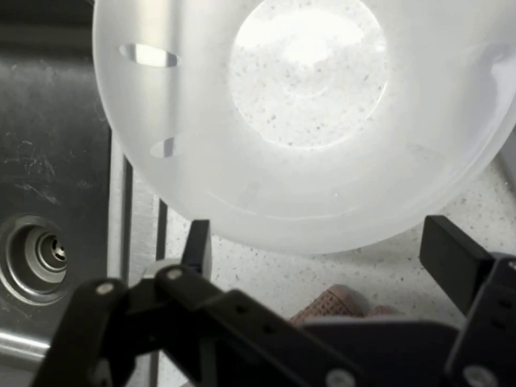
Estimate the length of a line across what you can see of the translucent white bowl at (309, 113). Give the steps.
Actual size ≈ 18.5 cm
Edge pixels: (112, 126), (513, 126)
Size in the image = 513 - 112 = 401 px
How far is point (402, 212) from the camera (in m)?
0.182
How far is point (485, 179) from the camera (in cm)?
24.7
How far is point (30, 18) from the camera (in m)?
0.397
